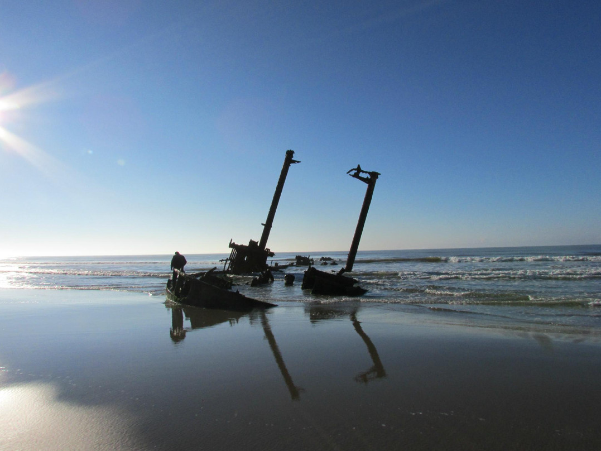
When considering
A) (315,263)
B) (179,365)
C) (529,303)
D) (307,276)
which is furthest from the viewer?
(315,263)

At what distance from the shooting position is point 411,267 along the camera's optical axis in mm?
34211

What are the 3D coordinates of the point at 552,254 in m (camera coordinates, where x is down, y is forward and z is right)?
(4.47, 56.13, 38.14)

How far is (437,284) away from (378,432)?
14.6 meters

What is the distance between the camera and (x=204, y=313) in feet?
32.2

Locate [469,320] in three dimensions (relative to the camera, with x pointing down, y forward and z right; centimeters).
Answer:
(206, 799, 363)

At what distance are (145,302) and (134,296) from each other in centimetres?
255

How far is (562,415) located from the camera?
3160 millimetres

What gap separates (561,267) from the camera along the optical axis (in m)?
25.3

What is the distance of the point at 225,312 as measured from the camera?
32.1ft

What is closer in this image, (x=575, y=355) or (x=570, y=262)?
(x=575, y=355)

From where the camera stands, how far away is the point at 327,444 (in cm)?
270

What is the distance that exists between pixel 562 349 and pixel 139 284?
20787mm

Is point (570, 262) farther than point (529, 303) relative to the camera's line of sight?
Yes

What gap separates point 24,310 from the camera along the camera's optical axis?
35.3ft

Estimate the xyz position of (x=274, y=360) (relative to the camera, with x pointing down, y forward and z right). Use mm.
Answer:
(1829, 5007, -347)

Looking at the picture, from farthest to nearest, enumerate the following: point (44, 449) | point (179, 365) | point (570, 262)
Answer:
1. point (570, 262)
2. point (179, 365)
3. point (44, 449)

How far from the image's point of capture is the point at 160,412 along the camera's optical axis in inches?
131

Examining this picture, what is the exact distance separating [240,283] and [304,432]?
16.8 meters

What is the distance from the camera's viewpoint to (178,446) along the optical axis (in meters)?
2.71

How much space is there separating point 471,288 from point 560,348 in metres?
9.52

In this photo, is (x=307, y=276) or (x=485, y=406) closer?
(x=485, y=406)

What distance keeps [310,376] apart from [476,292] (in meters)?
10.5
